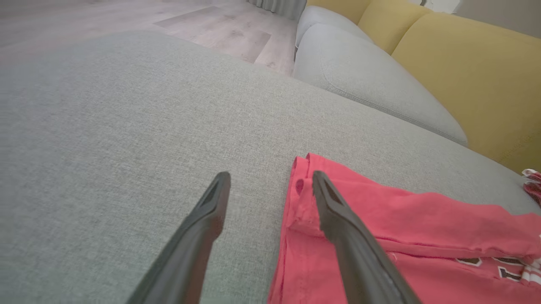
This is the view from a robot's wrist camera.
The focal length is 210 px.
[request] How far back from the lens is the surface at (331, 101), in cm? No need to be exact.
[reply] Roughly 36 centimetres.
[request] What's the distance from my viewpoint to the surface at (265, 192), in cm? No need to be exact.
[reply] Roughly 18 centimetres.
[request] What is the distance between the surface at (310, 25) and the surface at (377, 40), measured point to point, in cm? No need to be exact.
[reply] Roughly 62 centimetres.
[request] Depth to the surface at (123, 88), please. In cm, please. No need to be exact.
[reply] Roughly 22 centimetres.
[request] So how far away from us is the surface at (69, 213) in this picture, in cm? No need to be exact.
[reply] Roughly 13 centimetres.
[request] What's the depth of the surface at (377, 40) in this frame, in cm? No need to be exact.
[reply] Roughly 165 centimetres.
